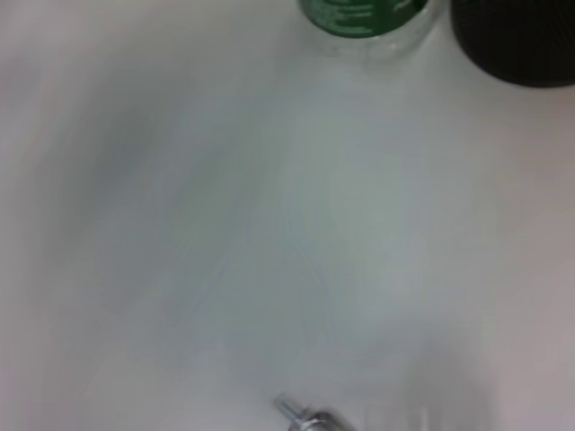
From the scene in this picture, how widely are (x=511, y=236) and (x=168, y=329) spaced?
14.7 cm

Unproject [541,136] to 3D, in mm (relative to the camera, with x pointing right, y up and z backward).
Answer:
(100, 33, -223)

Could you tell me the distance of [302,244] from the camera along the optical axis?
23.2 centimetres

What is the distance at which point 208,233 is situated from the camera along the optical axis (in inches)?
9.46

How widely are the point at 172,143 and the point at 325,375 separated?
0.124 m

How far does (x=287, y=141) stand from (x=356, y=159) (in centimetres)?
3.2

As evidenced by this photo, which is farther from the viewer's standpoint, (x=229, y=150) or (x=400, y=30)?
(x=229, y=150)

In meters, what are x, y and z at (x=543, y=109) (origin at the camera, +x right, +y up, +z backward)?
(0.102, 0.044, -0.225)

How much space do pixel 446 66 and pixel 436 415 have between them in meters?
0.143

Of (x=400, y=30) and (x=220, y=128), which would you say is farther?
(x=220, y=128)

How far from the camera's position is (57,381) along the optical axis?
0.239 metres

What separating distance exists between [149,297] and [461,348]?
0.432 feet

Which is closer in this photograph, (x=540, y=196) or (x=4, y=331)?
(x=540, y=196)

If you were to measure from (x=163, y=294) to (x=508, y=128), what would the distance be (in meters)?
0.161

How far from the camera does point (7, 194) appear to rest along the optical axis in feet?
0.862

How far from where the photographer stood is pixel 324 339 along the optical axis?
222 mm

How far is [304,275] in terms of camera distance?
0.750 ft

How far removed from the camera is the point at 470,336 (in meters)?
0.212

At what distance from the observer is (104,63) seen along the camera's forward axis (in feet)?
0.879

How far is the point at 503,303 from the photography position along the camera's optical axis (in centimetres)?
21.2

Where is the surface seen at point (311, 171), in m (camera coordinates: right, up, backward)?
(0.008, 0.020, -0.237)
